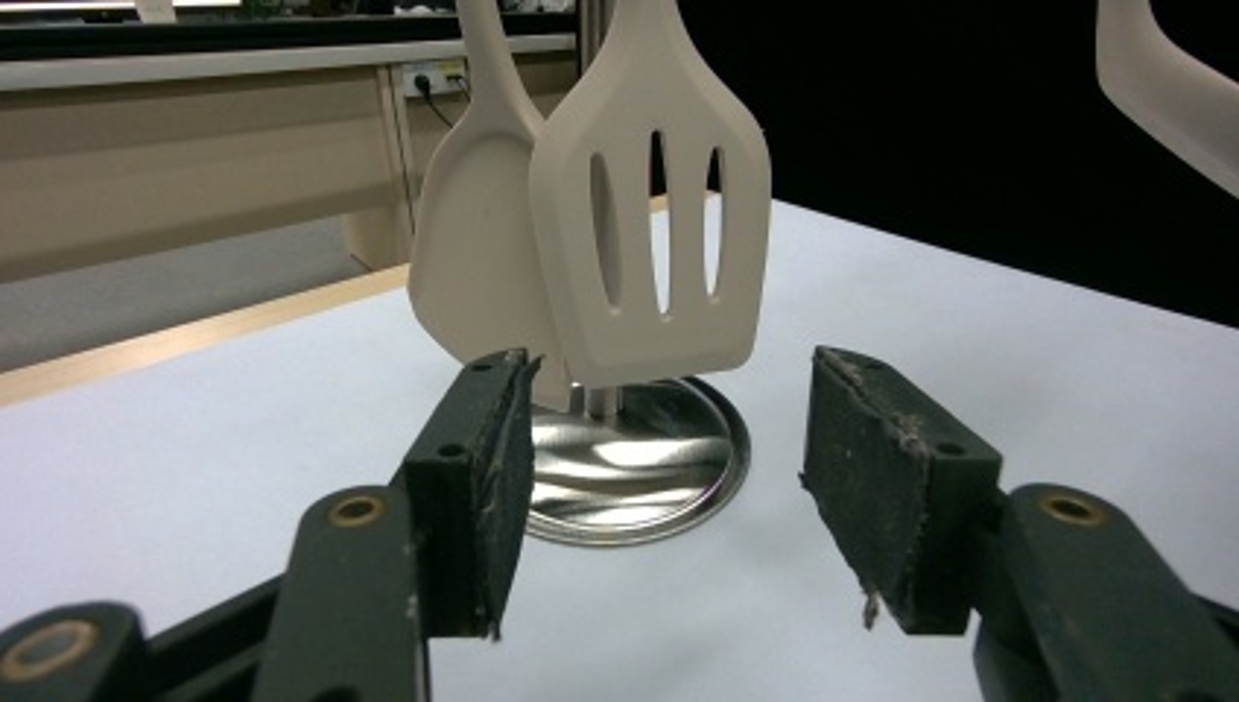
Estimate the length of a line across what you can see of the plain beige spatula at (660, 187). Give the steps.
Actual size ≈ 7.1 cm
Endpoints: (534, 207), (768, 170)
Size in pixels = √((768 − 534)² + (207 − 170)²) = 237 px
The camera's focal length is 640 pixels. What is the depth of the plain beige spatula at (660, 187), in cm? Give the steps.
Distance = focal length × actual size / size in pixels = 640 × 7.1 / 237 = 19.2 cm
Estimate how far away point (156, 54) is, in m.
0.813
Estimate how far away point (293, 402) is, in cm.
34.5
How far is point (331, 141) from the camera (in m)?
1.353
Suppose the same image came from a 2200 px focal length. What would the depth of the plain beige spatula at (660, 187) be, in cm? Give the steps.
Distance = focal length × actual size / size in pixels = 2200 × 7.1 / 237 = 65.9 cm
